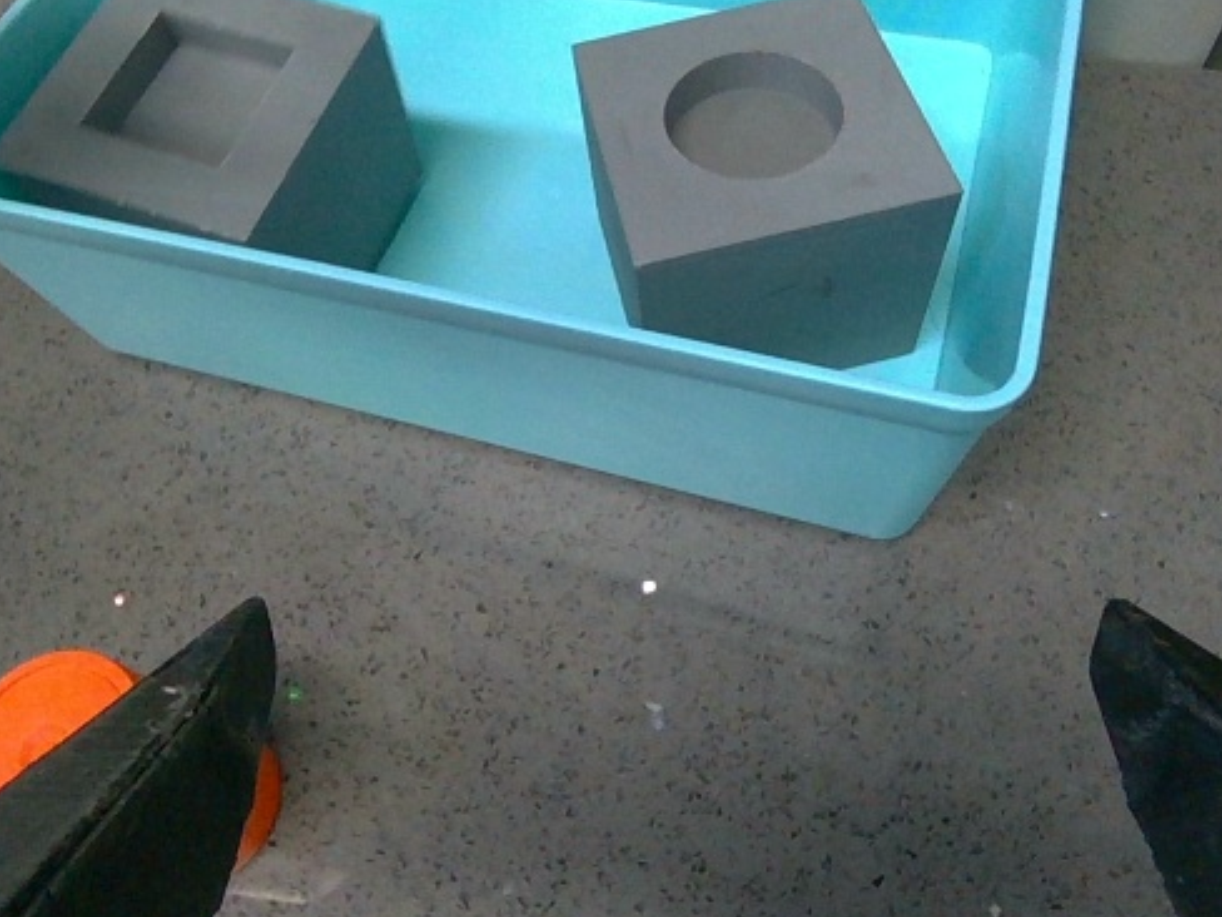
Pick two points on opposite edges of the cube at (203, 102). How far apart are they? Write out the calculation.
True size ≈ 11.9 cm
Edge pixels: (52, 71), (412, 146)
Size in pixels = √((412 - 52)² + (146 - 71)²) = 368 px
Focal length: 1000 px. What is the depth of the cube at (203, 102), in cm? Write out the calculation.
Depth = focal length × true size / size in pixels = 1000 × 11.9 / 368 = 32.3 cm
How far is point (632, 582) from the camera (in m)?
0.303
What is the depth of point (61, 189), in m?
0.304
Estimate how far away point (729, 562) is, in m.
0.303
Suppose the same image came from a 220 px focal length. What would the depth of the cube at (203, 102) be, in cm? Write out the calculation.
Depth = focal length × true size / size in pixels = 220 × 11.9 / 368 = 7.1 cm
